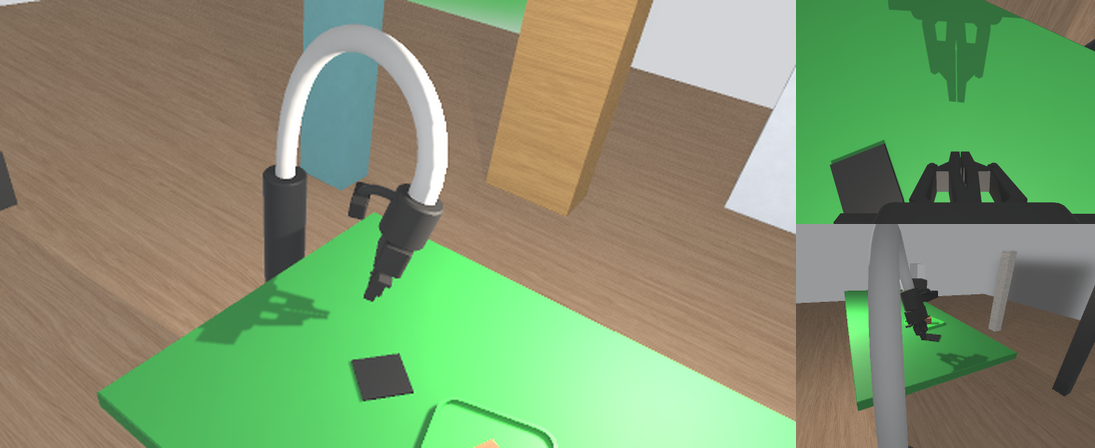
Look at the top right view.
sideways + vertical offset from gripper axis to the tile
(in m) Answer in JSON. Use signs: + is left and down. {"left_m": 0.105, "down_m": 0.048}
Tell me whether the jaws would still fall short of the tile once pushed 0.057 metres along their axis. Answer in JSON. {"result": false}
